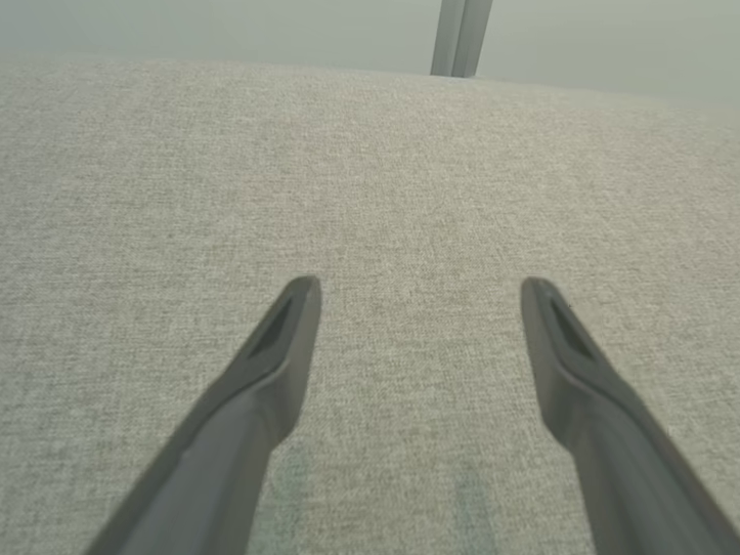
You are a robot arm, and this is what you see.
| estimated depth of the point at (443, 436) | 14 centimeters. |
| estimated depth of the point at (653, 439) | 7 centimeters. |
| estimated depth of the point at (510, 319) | 17 centimeters. |
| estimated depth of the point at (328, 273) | 18 centimeters. |
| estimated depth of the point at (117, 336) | 15 centimeters. |
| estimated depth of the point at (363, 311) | 17 centimeters. |
